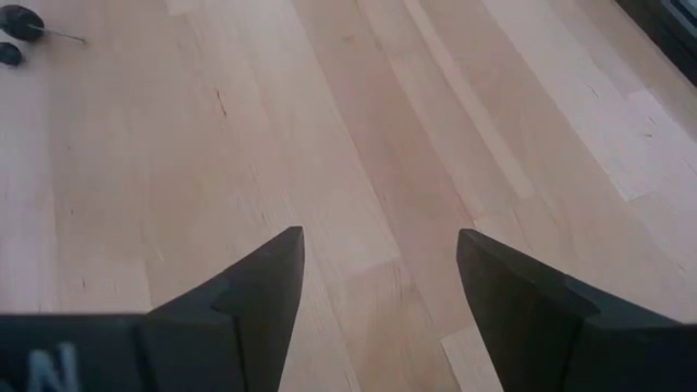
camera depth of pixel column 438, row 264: 7.9 in
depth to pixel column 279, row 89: 9.8 in
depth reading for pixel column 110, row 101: 9.7 in
